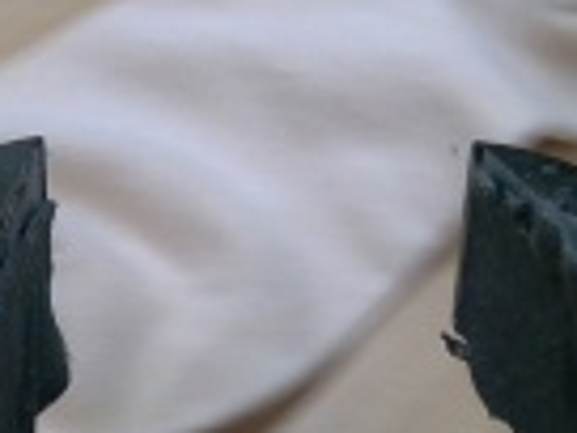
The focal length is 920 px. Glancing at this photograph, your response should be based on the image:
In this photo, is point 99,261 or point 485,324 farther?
point 99,261

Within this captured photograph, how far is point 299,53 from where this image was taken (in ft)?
0.635

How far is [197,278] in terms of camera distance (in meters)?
0.158

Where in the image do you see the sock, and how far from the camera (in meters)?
[286,163], 0.177 meters

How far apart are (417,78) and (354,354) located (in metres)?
0.065

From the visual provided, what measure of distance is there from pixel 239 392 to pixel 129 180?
47mm

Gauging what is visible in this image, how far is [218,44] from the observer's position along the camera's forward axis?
19.6 cm

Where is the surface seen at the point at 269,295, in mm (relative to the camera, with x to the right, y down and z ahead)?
(-4, 13, 158)

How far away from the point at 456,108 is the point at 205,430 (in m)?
0.087

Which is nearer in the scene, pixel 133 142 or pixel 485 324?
pixel 485 324

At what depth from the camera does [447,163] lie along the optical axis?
18.3 centimetres

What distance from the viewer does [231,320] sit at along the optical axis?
0.153m

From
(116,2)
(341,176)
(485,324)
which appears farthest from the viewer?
(116,2)

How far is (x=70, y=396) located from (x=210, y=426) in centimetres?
2.2

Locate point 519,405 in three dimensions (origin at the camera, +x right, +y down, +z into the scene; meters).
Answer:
(0.022, 0.019, 0.095)

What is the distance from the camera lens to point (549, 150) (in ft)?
0.643

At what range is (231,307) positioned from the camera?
15.5 cm

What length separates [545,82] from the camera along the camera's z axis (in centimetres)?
20.1
